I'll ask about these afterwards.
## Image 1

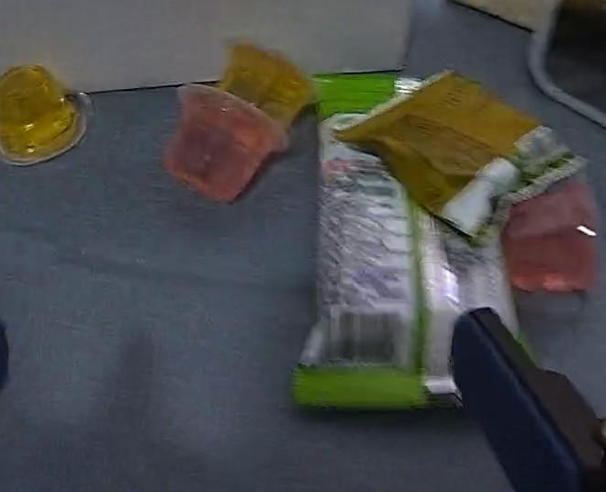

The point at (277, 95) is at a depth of 9 in.
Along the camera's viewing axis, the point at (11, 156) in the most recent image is 9 in out.
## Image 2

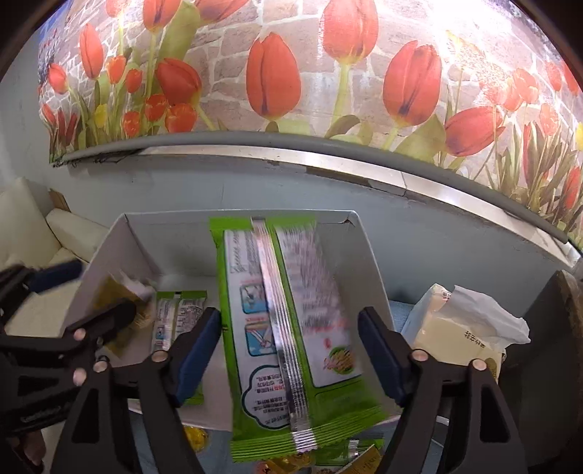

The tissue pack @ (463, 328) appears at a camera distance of 6 in.
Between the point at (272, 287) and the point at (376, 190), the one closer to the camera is the point at (272, 287).
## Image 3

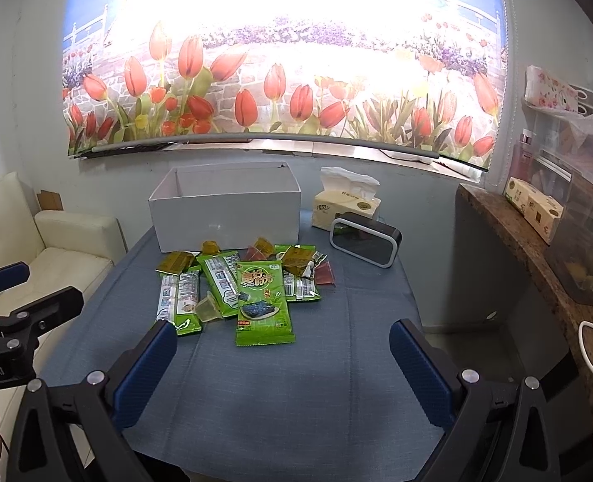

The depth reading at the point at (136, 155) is 28 in.
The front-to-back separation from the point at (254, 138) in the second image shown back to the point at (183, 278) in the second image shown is 3 in.
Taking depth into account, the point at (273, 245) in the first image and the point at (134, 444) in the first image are 3 in apart.
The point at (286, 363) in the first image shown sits 7 in from the camera.
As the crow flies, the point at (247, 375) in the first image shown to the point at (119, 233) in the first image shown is 3 in.
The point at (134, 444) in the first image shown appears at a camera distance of 6 in.
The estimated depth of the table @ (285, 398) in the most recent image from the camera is 10 in.
